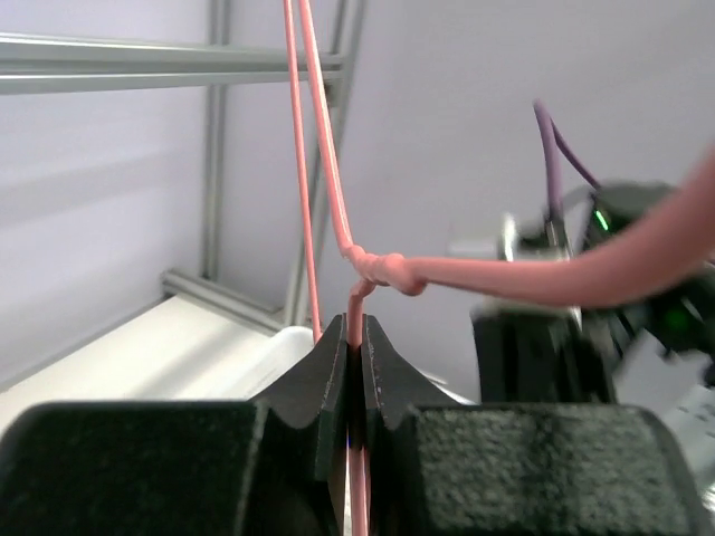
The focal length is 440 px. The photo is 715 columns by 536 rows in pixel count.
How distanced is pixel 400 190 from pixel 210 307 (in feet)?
1.475

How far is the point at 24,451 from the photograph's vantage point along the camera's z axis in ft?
0.105

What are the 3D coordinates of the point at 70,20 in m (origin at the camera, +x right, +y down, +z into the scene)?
(-0.370, -0.325, 0.555)

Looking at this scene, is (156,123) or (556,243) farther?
(156,123)

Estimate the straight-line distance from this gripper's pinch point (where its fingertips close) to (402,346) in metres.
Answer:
0.739

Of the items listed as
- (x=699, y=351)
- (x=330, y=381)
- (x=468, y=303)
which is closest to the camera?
(x=330, y=381)

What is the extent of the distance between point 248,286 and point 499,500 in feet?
3.301

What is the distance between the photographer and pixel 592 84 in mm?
590

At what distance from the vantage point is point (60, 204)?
64.5 cm

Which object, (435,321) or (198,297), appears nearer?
(435,321)

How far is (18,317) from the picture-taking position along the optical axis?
64.6 centimetres

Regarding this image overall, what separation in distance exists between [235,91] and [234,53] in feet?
1.481

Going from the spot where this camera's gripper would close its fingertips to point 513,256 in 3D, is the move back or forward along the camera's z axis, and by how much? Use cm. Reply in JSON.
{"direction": "forward", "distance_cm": 8.0}

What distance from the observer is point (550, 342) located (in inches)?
9.17

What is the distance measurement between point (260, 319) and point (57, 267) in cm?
34.5

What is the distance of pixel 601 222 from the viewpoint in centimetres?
26.7

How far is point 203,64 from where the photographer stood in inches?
15.08

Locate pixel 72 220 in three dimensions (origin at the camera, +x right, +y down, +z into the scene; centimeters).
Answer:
(-44.5, -8.4, 67.1)

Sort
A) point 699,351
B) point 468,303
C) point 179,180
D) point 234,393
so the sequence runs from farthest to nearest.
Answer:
point 179,180 > point 468,303 > point 234,393 > point 699,351

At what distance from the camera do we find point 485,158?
26.72 inches

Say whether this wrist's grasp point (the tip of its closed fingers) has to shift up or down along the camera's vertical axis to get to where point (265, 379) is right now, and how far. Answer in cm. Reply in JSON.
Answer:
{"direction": "down", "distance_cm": 14.1}

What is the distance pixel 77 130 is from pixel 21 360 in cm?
36.5

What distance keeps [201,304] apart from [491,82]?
26.35 inches

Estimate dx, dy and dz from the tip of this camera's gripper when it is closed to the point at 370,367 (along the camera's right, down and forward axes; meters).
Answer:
(0.004, 0.004, -0.052)

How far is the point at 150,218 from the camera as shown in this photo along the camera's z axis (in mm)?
815

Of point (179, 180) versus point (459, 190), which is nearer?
point (459, 190)

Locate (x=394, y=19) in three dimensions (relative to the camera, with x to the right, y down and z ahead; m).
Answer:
(0.052, -0.382, 0.650)
